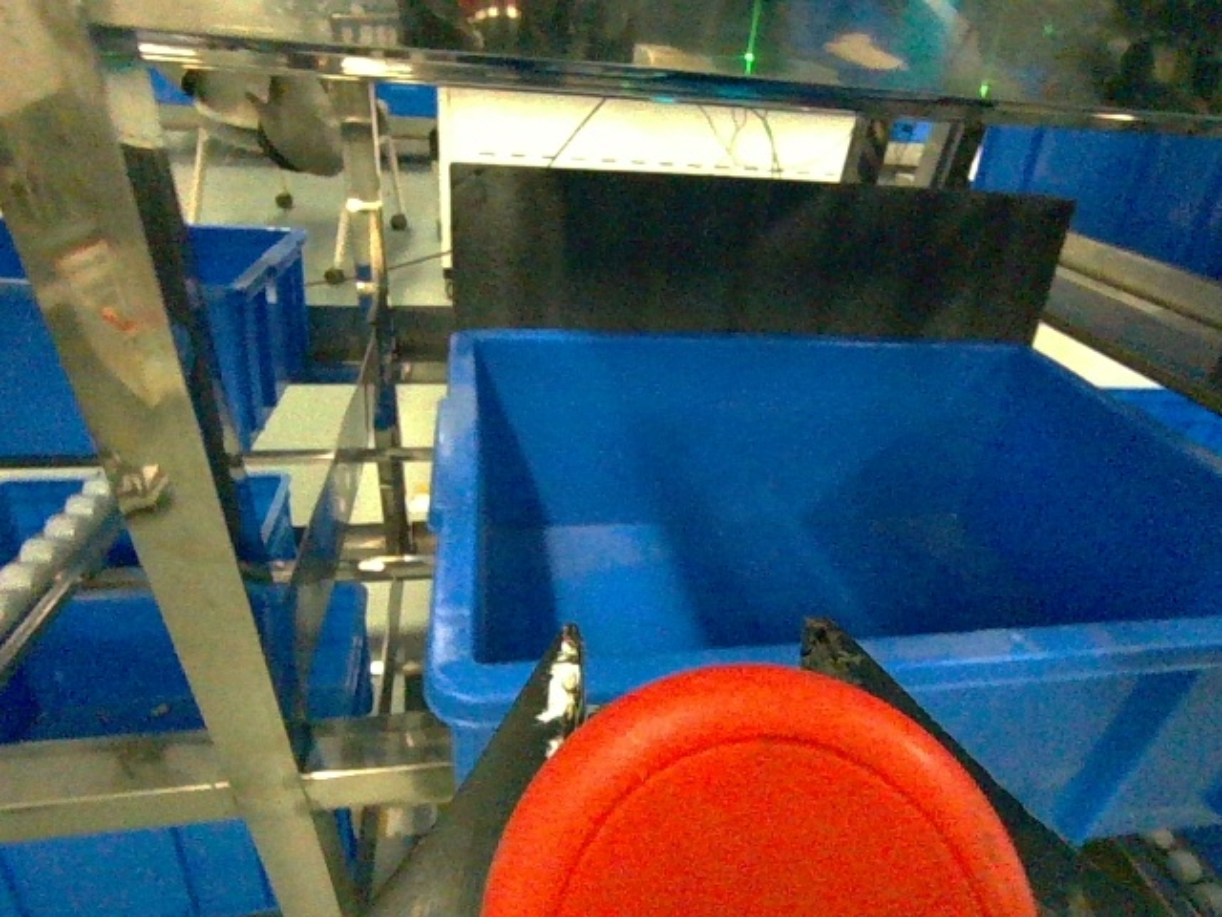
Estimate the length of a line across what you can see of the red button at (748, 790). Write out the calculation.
Actual span ≈ 3.7 cm
Opposite edges: (526, 790), (982, 790)
Apparent span = 982 − 526 = 456 px
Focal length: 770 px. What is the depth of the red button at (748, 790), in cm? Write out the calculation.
Depth = focal length × actual span ÷ apparent span = 770 × 3.7 ÷ 456 = 6.2 cm
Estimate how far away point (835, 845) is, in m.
0.068
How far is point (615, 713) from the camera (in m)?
0.069
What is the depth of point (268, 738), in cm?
39.4
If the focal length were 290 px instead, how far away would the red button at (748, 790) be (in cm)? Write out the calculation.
Depth = focal length × actual span ÷ apparent span = 290 × 3.7 ÷ 456 = 2.4 cm
